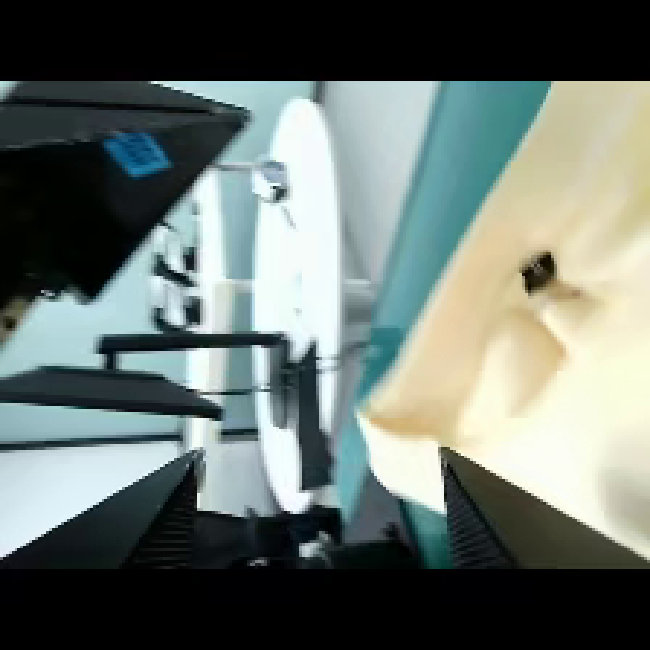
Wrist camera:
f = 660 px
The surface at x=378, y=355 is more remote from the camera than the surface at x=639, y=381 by 40 cm.
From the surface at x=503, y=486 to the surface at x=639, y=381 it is 12 cm.
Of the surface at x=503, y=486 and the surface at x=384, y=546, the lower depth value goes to the surface at x=503, y=486.
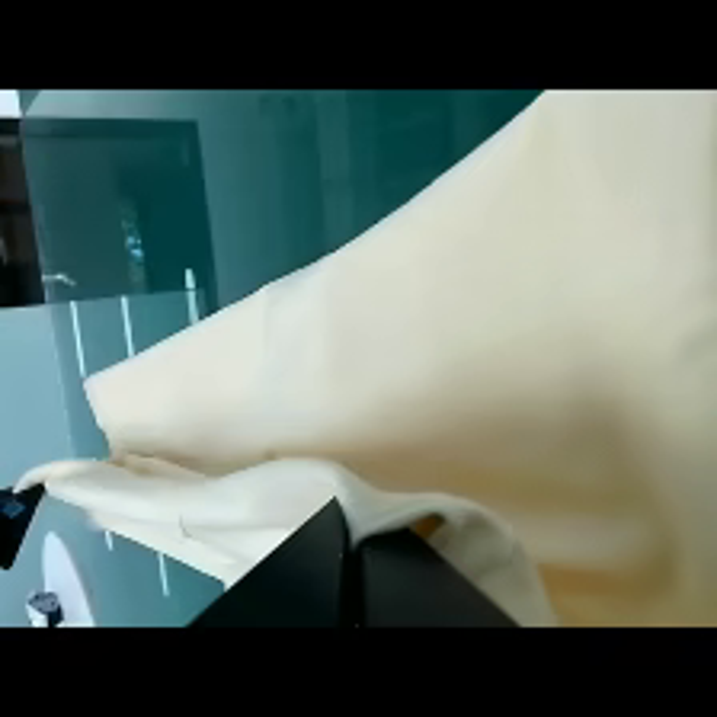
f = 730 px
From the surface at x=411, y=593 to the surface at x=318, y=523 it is 4 cm.
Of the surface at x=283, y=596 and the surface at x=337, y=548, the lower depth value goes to the surface at x=283, y=596.
